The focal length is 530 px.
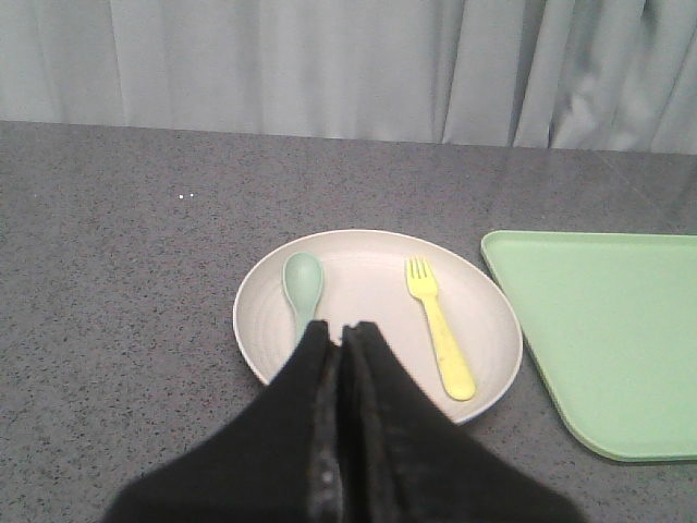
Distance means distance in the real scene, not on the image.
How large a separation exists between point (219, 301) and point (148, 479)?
41.0 cm

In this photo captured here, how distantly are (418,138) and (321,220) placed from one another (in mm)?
265

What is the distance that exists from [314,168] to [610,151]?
1.471 ft

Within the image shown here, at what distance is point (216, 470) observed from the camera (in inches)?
2.49

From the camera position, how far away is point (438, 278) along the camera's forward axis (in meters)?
0.49

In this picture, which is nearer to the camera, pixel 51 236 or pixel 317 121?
pixel 51 236

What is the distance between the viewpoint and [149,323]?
43.1cm

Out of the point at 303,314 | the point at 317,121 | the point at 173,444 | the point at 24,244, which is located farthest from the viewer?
the point at 317,121

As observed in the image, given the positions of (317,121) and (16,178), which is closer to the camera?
(16,178)

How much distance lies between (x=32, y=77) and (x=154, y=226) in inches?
12.47

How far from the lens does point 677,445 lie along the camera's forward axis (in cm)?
37.1

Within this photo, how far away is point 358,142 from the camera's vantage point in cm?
75.9

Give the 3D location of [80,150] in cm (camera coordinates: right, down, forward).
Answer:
(-33.3, -10.7, 66.6)

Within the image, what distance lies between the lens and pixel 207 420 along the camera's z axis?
0.36 m

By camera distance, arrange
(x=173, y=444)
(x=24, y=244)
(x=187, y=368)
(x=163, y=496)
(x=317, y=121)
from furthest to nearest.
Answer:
(x=317, y=121)
(x=24, y=244)
(x=187, y=368)
(x=173, y=444)
(x=163, y=496)

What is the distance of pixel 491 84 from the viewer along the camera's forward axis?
2.383 ft

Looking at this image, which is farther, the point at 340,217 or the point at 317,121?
the point at 317,121

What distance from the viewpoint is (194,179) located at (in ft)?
2.06

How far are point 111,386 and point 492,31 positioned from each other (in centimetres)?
59.1

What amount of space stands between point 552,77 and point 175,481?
2.539 feet

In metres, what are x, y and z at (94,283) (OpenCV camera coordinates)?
(-0.220, 0.040, 0.464)

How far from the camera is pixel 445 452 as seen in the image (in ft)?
0.23

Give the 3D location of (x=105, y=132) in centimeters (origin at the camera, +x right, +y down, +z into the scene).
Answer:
(-32.5, -13.9, 71.5)
